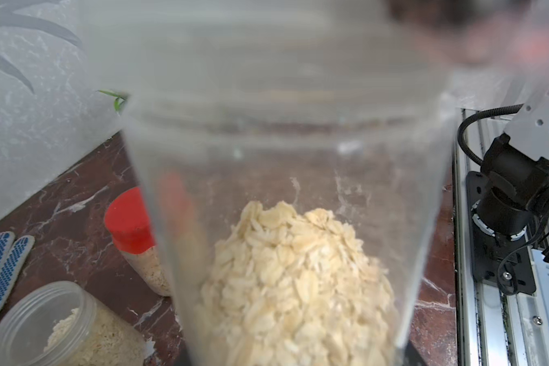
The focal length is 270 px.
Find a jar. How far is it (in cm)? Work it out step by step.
Location: (127, 221)
Endpoints: (118, 196), (146, 284)
Apparent size = √((146 - 118)² + (284 - 196)²) = 92 px
Actual size ≈ 10.3 cm
Depth = focal length · actual size / apparent size = 270 · 10.3 / 92 = 30.2 cm
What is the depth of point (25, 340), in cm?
23.3
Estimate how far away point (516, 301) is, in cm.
34.7
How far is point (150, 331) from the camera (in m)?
0.33
